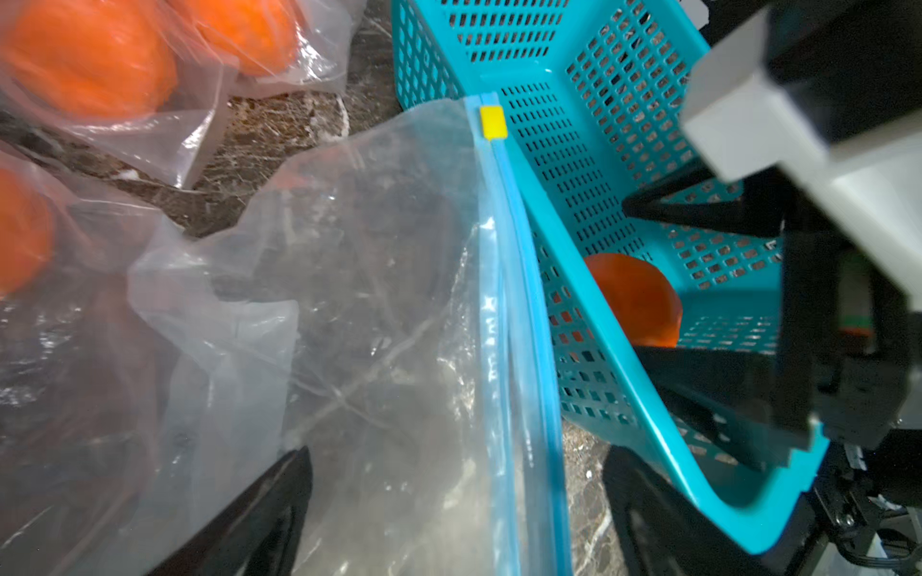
Question: Q: in the tool frame, how should the end effector translate to align with the basket at column 584, row 66?
Answer: Right 0.14 m and up 0.12 m.

Question: How deep is the orange at column 641, row 296 relative to the fingertips, in the gripper's pointing direction?
Answer: 0.11 m.

Question: quick check: the orange at column 641, row 296 left or right of the tool tip
Answer: Right.

Question: What is the depth gap between the gripper fingertips and the basket at column 584, row 66, along the approach direction only?
Answer: 0.33 m.

